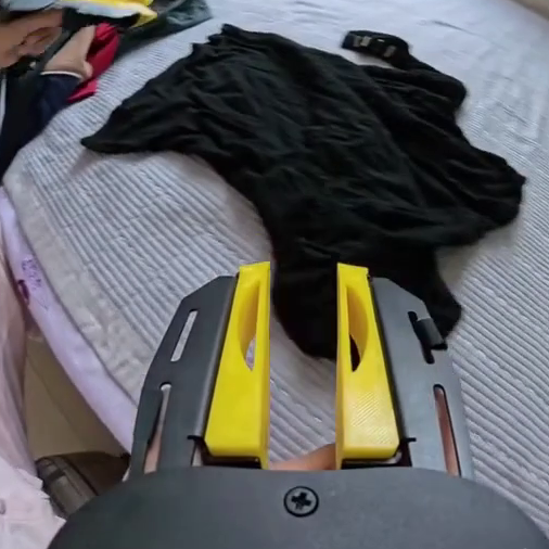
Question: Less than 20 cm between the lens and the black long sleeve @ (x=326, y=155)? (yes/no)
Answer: No.

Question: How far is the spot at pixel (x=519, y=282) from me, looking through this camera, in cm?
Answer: 27.8 cm.

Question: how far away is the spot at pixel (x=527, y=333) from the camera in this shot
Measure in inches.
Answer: 10.0 in.

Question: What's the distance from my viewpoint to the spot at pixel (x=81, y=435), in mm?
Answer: 652 mm.

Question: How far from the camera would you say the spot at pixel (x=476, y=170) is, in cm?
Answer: 32.5 cm.

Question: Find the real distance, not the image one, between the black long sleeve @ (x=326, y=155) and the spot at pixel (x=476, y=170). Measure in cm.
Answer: 20.4 cm.

